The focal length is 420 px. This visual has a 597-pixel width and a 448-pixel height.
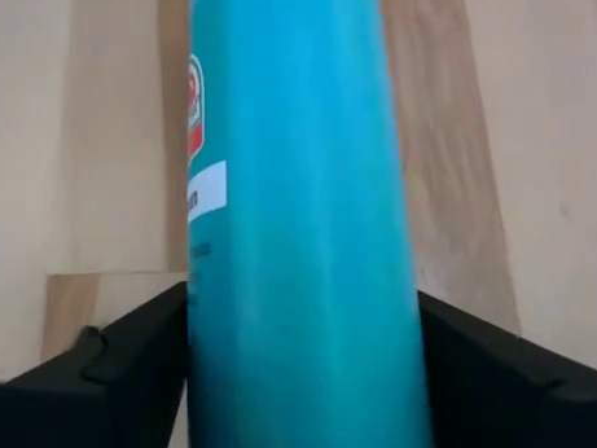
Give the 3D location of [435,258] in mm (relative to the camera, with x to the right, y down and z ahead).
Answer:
(39, 10, 124)

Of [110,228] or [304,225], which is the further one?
[110,228]

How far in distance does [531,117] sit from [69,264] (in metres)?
0.146

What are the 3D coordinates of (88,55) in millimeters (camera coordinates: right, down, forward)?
(-68, -55, 130)

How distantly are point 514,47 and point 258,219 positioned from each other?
117 mm

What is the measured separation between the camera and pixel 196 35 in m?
0.094

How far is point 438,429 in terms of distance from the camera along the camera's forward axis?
3.37 inches

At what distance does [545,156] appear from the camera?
0.135 meters

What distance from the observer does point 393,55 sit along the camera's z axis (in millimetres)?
139

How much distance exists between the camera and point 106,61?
0.130 metres

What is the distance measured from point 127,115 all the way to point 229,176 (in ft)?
0.215

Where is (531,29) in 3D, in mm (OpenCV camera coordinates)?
(76, -64, 146)

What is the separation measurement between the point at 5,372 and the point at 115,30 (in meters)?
0.110

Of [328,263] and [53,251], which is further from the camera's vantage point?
[53,251]

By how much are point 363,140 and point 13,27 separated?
12.7cm

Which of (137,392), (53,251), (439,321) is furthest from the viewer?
(53,251)

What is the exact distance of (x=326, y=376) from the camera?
2.79 inches

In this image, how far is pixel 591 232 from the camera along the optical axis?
0.130 metres

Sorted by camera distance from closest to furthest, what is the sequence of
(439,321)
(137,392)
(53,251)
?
(137,392), (439,321), (53,251)

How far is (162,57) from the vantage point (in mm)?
132

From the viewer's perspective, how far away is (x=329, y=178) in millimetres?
79
